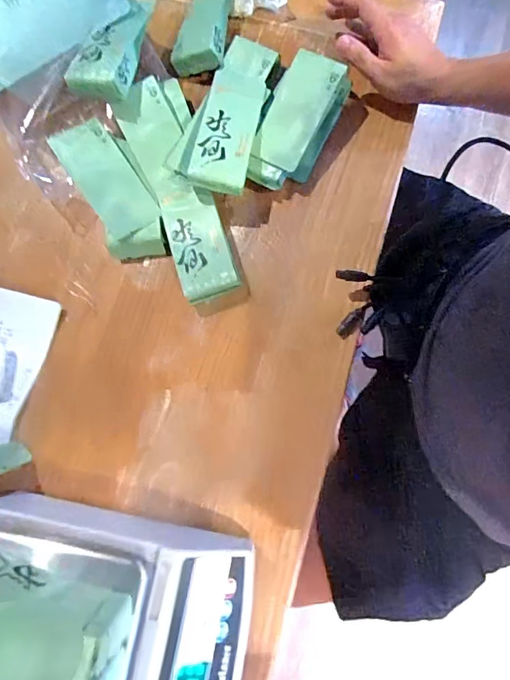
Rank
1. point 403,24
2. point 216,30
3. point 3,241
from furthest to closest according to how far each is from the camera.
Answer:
point 3,241, point 216,30, point 403,24

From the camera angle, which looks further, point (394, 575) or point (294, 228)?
point (394, 575)

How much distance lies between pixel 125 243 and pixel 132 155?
0.318 ft

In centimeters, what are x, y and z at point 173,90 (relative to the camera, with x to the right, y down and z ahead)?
(-9.1, -28.4, 46.3)

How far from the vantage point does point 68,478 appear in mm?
462

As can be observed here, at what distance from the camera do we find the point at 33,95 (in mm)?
448

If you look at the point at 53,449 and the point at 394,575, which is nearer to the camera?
the point at 53,449

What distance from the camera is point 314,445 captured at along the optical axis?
0.456 m

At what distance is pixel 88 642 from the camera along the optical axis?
0.317 metres

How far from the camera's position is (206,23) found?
472 mm

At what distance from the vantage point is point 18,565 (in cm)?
37.1

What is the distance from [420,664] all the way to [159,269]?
1207 mm

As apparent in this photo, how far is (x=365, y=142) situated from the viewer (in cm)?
46.4

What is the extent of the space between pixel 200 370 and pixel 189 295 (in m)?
0.078

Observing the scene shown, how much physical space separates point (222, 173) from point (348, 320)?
0.197 meters

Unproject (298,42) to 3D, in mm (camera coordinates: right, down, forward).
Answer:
(55, -379, 495)

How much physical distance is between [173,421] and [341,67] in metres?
0.409

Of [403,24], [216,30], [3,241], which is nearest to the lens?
[403,24]

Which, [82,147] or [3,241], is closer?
[82,147]

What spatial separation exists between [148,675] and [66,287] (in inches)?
13.67

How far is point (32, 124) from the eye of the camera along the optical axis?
47.3 cm

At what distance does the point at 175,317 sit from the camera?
1.553 ft

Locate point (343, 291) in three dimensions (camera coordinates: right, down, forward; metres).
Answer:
(0.096, -0.054, 0.450)
